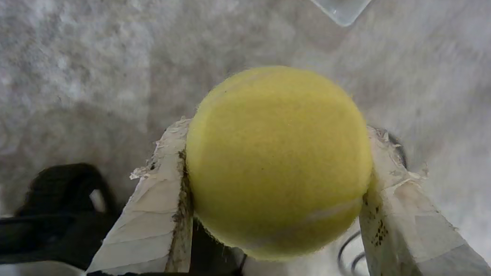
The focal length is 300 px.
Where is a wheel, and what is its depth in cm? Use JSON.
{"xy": [69, 189], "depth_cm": 45.5}
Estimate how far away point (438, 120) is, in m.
0.485
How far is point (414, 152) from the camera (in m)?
0.509
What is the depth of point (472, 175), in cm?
53.4
